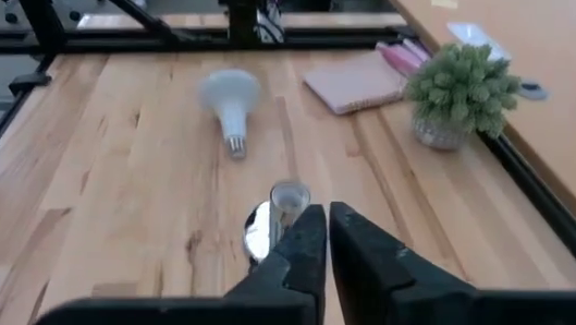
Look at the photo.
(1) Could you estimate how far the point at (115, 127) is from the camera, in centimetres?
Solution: 53.7 cm
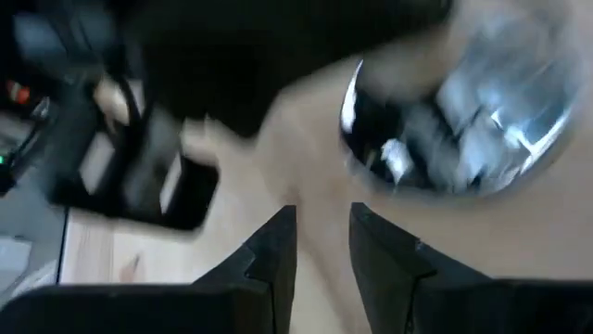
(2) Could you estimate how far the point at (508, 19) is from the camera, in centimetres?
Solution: 14.5 cm
